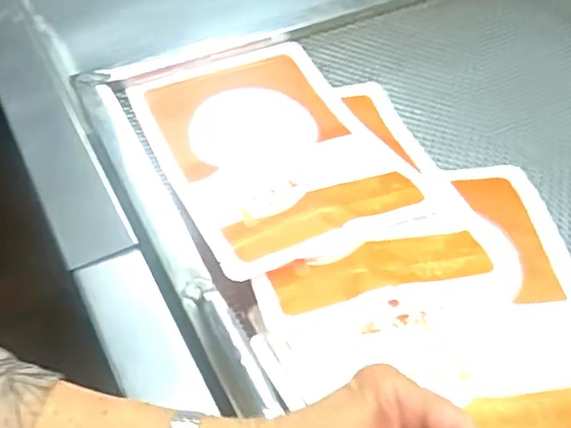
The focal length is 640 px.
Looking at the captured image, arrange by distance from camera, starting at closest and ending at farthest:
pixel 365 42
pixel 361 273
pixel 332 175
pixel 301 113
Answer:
pixel 361 273, pixel 332 175, pixel 301 113, pixel 365 42

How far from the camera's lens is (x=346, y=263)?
0.42 m

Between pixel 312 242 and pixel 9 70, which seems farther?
pixel 9 70

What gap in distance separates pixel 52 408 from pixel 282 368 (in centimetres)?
15.8

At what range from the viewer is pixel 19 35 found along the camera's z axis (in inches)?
23.75

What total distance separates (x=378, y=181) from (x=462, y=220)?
6.6cm

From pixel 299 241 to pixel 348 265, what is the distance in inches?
1.42

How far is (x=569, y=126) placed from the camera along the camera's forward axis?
0.60 meters

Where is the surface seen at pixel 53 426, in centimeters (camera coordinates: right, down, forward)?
(-10.4, 9.6, 28.2)

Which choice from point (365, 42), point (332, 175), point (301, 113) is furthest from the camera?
point (365, 42)

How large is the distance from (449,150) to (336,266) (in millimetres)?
200

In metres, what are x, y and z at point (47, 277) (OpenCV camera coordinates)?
(-0.490, 0.130, 1.294)

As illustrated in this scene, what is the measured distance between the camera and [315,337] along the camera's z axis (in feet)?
1.32

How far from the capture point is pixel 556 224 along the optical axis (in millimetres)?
505

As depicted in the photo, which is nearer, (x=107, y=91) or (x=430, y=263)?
(x=430, y=263)

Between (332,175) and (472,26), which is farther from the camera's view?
(472,26)

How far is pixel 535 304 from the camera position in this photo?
42.1 centimetres

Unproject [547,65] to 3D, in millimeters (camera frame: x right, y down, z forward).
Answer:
(257, -146, 647)

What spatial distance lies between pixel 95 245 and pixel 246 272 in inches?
4.16

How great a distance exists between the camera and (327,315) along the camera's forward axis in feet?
1.30

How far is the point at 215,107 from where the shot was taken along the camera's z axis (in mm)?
558

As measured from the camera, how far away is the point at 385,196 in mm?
461

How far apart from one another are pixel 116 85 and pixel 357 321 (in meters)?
0.31
